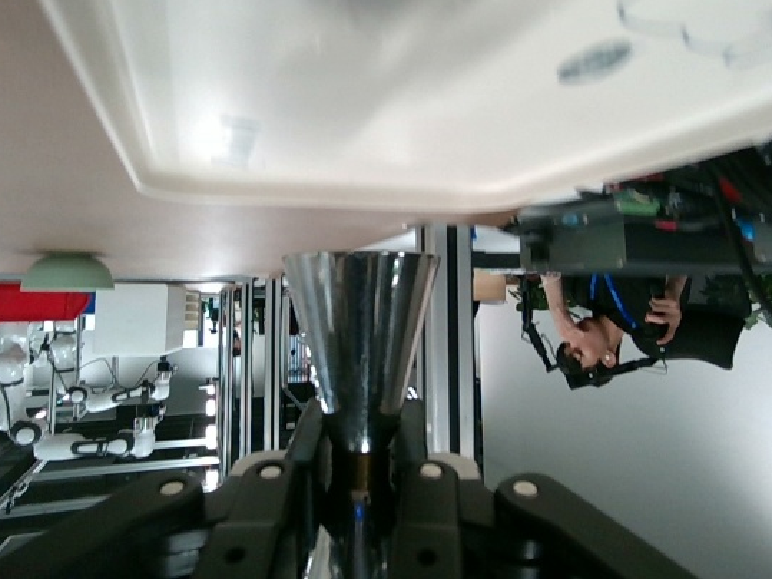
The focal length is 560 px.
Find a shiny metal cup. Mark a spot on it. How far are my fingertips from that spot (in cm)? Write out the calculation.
Where the fingertips would meet: at (363, 451), depth: about 16.4 cm
Shiny metal cup: at (360, 303), depth: about 12.8 cm
Forward = object depth - fingertip depth = 12.8 - 16.4 = -3.6 cm
Right of the fingertips: about 0.2 cm
Down from the fingertips: about -4.8 cm
Total distance = sqrt(forward^2 + right^2 + down^2) = sqrt((-3.6)^2 + 0.2^2 + (-4.8)^2) = 6.0 cm
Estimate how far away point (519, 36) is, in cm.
14.8
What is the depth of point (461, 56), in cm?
16.1
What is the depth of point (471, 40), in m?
0.150
